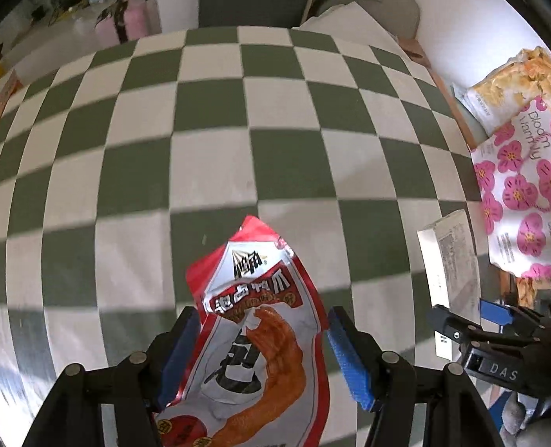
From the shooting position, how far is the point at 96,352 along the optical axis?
0.154 metres

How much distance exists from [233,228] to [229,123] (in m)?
0.117

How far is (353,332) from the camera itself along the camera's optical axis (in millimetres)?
85

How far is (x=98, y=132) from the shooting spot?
0.210m

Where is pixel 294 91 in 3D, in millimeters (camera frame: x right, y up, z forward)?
(26, 169, 272)

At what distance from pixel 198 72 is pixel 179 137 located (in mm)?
111

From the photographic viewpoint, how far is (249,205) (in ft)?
0.719

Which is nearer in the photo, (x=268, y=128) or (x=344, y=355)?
(x=344, y=355)

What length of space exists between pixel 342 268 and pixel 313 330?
0.414 ft

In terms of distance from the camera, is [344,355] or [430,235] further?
[430,235]

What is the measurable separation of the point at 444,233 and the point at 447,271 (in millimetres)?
36

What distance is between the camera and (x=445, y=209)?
0.277 m

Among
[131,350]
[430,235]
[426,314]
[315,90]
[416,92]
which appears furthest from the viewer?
[416,92]

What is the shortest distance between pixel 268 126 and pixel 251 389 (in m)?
0.241

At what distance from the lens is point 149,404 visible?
0.158 ft

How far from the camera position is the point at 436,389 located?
0.051 metres

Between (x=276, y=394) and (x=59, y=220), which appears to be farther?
(x=59, y=220)

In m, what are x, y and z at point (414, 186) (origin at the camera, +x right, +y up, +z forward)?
(0.180, 0.051, 0.272)

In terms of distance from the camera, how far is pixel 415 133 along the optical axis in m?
0.304

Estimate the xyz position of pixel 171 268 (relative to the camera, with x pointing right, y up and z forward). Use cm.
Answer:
(-9.0, -3.8, 19.2)

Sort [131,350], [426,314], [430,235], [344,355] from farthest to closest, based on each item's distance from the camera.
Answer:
1. [426,314]
2. [430,235]
3. [131,350]
4. [344,355]

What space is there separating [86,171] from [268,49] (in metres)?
0.294

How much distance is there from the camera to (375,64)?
0.337m
